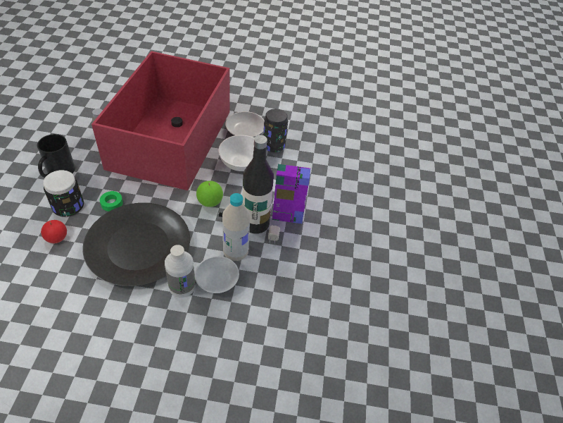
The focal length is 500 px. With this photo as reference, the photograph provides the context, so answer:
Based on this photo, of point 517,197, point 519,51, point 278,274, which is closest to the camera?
point 278,274

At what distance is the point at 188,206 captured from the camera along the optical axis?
4.555 ft

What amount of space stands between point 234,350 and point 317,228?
41.8 centimetres

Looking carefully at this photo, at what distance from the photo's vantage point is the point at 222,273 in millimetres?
1248

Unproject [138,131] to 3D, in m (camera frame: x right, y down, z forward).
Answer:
(-0.451, -0.252, 1.571)

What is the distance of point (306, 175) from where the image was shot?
1.253 m

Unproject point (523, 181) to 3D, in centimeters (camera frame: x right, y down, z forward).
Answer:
(75.9, -9.4, 156.1)

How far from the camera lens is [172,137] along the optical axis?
1.566m

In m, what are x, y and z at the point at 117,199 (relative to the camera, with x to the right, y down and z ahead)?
(-0.446, -0.032, 1.360)

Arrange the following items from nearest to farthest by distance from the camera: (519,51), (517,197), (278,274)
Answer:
(278,274) → (517,197) → (519,51)

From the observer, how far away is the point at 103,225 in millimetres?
1306

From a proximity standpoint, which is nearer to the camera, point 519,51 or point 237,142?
point 237,142

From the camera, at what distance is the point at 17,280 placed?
1.196 metres

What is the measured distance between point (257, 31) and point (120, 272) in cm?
122.7

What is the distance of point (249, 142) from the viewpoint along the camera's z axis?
5.033 ft

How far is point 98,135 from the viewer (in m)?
1.352

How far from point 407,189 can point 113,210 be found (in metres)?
0.845

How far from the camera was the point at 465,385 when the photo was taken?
1.109 metres

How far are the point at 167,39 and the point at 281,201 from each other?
0.990 metres

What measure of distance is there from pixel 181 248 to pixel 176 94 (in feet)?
2.427

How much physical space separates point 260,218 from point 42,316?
561 millimetres

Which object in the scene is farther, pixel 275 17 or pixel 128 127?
pixel 275 17

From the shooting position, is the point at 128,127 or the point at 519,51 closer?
the point at 128,127
